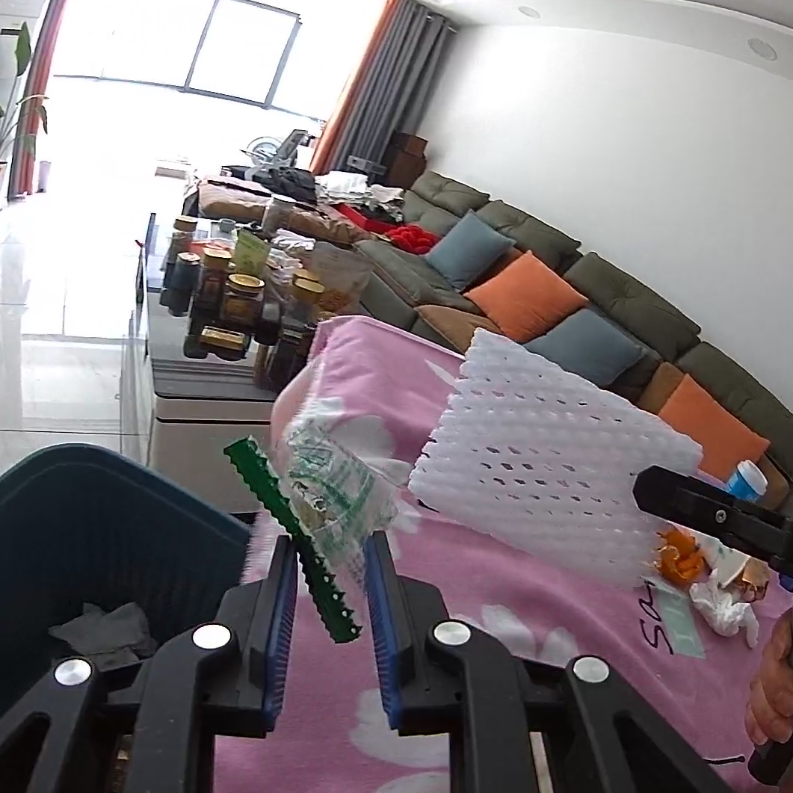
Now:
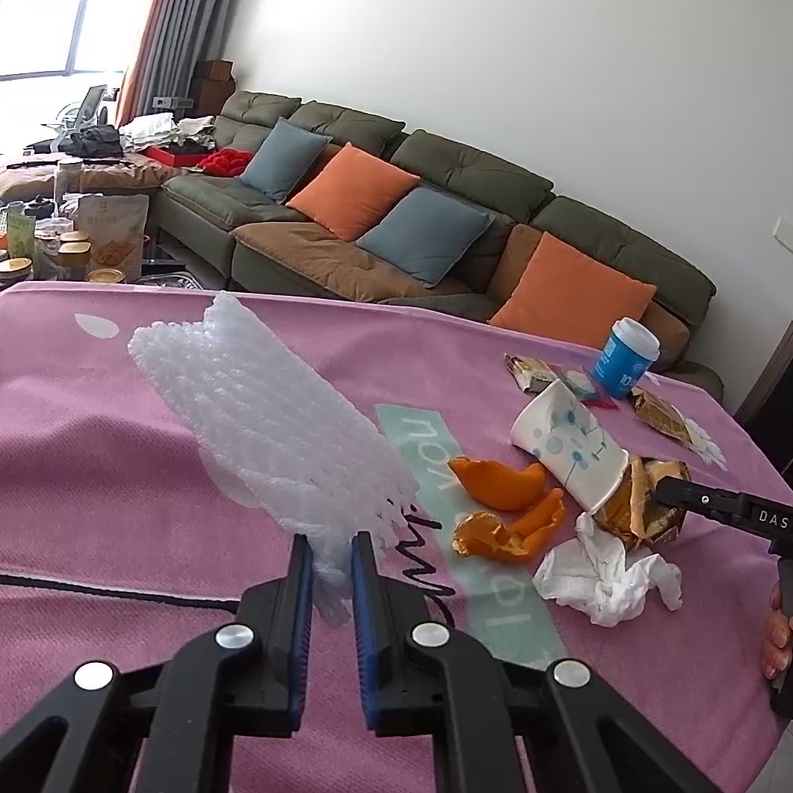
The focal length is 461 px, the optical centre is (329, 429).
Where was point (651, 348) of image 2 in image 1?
[761, 486]
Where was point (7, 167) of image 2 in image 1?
[208, 182]
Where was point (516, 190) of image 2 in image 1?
[669, 329]
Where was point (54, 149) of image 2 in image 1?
[249, 177]
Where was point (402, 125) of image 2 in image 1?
[578, 244]
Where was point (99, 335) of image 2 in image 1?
[446, 381]
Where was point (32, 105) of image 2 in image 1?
[225, 126]
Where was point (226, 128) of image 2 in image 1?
[415, 205]
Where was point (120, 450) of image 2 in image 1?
hidden
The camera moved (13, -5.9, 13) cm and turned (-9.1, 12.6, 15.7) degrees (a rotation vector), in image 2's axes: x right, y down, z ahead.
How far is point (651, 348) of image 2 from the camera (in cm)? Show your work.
Same point in image 1: (761, 486)
Lens distortion: too large to triangulate
Depth ~ 35.0 cm
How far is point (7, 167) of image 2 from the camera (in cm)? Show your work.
Same point in image 1: (208, 182)
Lens distortion: too large to triangulate
Depth ~ 154.9 cm
